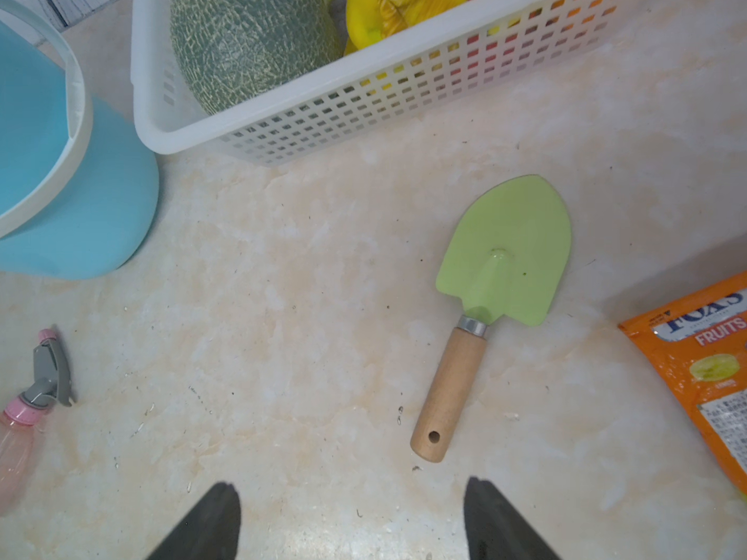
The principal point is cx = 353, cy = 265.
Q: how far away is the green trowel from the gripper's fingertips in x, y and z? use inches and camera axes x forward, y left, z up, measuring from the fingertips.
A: (5.3, -4.0, 2.8)
